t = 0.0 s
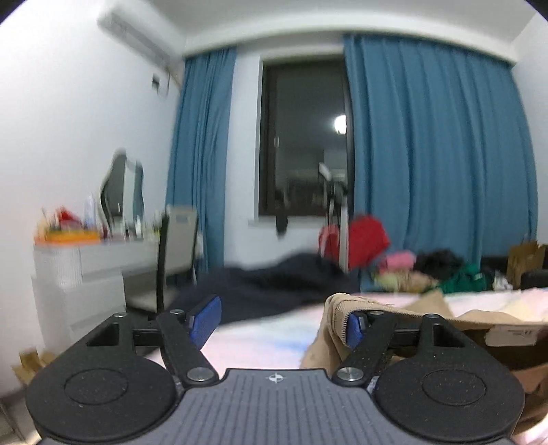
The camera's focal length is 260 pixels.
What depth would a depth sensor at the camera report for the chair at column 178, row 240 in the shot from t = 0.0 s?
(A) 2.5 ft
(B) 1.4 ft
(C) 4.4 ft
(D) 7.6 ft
C
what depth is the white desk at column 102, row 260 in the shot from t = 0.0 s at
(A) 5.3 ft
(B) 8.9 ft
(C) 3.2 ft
C
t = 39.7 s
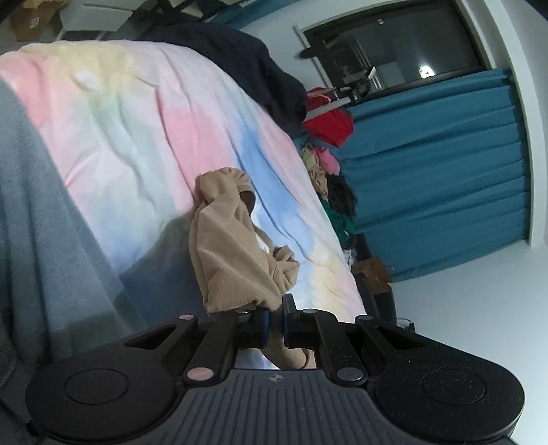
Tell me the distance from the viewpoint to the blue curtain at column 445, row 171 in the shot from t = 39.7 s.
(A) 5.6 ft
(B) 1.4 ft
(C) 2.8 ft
A
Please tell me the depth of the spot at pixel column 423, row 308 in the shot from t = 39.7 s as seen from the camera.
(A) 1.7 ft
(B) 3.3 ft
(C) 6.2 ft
C
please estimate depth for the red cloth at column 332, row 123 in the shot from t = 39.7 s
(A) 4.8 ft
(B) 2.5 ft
A
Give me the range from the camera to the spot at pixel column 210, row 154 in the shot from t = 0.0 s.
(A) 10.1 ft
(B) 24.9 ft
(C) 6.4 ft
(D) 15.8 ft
C
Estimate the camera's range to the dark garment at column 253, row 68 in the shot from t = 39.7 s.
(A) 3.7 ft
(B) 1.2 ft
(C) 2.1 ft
C
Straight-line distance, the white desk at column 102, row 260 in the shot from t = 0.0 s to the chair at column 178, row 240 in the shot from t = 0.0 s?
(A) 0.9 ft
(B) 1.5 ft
B
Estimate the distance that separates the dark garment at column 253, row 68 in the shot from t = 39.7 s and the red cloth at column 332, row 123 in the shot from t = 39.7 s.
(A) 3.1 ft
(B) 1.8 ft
A
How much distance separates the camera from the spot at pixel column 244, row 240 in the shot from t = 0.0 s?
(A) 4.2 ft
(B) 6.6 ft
B
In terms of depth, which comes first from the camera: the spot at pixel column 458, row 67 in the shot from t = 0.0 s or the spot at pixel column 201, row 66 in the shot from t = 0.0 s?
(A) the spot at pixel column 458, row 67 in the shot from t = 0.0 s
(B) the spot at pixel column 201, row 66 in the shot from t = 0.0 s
A
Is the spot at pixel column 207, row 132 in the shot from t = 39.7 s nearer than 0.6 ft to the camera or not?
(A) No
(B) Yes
A
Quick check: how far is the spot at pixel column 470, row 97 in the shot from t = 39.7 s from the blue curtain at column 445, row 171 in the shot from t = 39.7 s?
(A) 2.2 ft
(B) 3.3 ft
A
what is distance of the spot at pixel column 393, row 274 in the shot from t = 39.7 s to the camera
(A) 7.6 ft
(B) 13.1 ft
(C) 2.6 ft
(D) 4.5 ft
A
